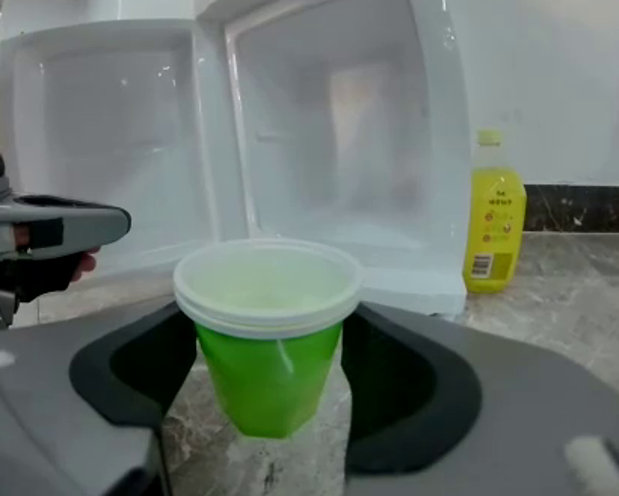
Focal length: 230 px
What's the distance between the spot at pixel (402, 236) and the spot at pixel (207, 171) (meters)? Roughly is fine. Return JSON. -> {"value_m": 0.26}
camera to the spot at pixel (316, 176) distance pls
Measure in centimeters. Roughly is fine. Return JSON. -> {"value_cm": 39}
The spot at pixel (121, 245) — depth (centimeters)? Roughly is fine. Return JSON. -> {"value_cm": 25}
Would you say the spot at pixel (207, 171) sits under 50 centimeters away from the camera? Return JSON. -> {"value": true}
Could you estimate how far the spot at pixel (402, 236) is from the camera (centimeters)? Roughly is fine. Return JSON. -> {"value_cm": 27}
